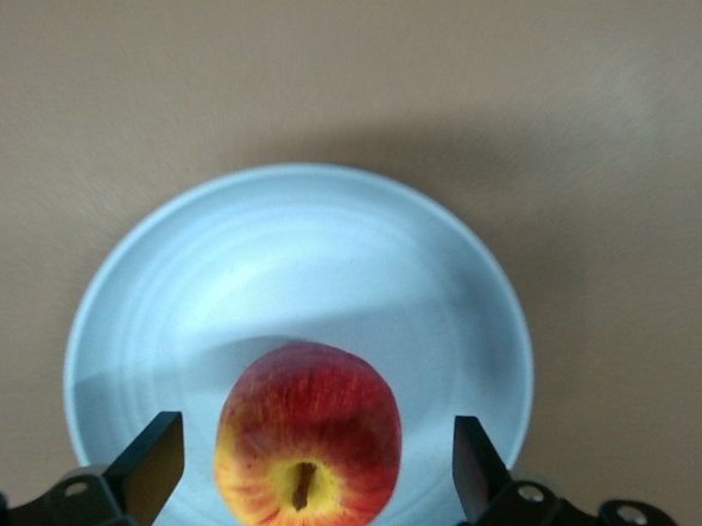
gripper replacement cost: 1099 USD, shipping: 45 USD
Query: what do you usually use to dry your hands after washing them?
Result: a towel
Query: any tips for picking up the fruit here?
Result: Close the jaws gently around its sides so the skin doesn't bruise.
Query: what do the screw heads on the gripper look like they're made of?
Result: shiny metal
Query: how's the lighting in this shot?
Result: It's uneven, with a bright patch on the plate and soft shadows around it.
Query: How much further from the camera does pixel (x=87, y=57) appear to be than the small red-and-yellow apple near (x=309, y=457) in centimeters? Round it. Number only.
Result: 3
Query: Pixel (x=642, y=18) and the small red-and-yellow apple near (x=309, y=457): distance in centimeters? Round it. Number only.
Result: 23
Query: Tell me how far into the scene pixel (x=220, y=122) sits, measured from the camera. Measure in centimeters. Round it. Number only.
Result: 20
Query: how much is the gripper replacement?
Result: 1099 USD
